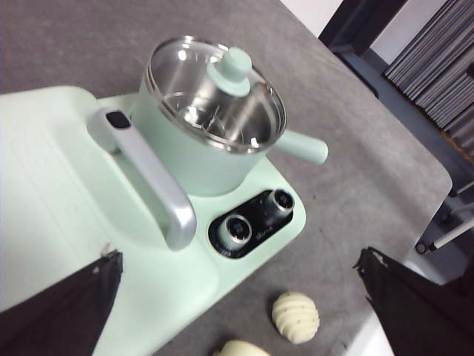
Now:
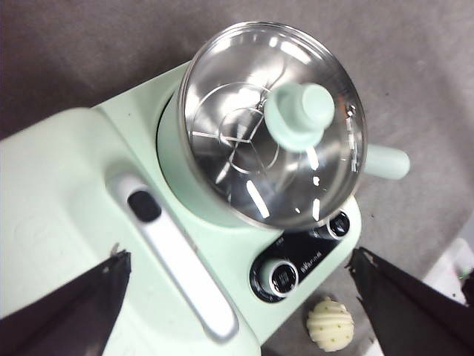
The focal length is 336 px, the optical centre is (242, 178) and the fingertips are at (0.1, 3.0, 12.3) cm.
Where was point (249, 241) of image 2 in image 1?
[208, 207]
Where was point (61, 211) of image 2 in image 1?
[49, 136]
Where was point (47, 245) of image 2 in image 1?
[35, 155]
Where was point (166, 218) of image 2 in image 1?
[134, 130]
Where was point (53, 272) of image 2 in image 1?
[37, 172]
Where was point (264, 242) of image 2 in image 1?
[220, 210]
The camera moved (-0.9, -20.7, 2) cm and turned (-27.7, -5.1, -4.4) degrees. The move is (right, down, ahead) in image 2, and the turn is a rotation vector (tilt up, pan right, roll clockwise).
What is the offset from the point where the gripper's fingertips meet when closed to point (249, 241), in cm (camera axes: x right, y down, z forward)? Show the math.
Match in image 1: (208, 207)
Lens distortion: small
Without the rotation = (208, 207) rotated by (27.7, 5.1, 4.4) degrees = (241, 36)
Disparity in y = 36 − 241 = -205 px
Pixels from centre = 36 − 178 = -142 px
Depth = (focal length × move down − pixels from centre × move ahead) ÷ disparity = (336 × (-20.7) − (-142) × 2) ÷ (-205) = (-6955.2 − (-284)) ÷ (-205) = -6671.2 ÷ (-205) = 32.5 cm
Right of the camera = (x − centre x) × depth ÷ focal length = (249 − 242) × 32.5 ÷ 336 = 0.7 cm
Down from the camera = (y − centre y) × depth ÷ focal length = (241 − 178) × 32.5 ÷ 336 = 6.1 cm
Offset = (right, down, depth) − fingertips = (0.7, 6.1, 32.5) − (0.1, 3.0, 12.3) = (0.6, 3.1, 20.2) cm
If I closed now, would that point be between the fingertips? no
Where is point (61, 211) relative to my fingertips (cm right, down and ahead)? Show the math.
Match in image 1: (49, 136)
Lens distortion: small
Without the rotation = (49, 136) rotated by (27.7, 5.1, 4.4) degrees = (63, -66)
Disparity in y = -66 − 211 = -277 px
Pixels from centre = -66 − 178 = -244 px
Depth = (focal length × move down − pixels from centre × move ahead) ÷ disparity = (336 × (-20.7) − (-244) × 2) ÷ (-277) = (-6955.2 − (-488)) ÷ (-277) = -6467.2 ÷ (-277) = 23.3 cm
Right of the camera = (x − centre x) × depth ÷ focal length = (61 − 242) × 23.3 ÷ 336 = -12.6 cm
Down from the camera = (y − centre y) × depth ÷ focal length = (211 − 178) × 23.3 ÷ 336 = 2.3 cm
Offset = (right, down, depth) − fingertips = (-12.6, 2.3, 23.3) − (0.1, 3.0, 12.3) = (-12.7, -0.7, 11.0) cm
If I closed now, would that point be between the fingertips? no
